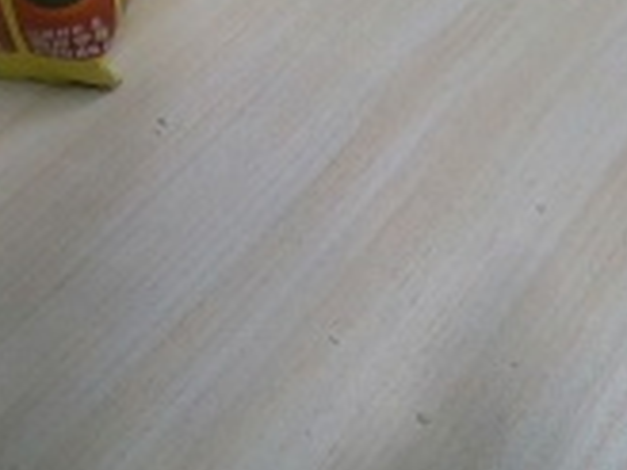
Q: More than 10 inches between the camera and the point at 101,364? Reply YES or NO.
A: NO
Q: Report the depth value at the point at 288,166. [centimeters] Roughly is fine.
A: 15
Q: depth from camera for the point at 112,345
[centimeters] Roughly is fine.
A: 12
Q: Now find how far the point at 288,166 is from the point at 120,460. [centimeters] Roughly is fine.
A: 6
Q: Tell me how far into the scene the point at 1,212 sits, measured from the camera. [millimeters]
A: 130
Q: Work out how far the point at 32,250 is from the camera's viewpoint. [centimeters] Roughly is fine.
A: 13
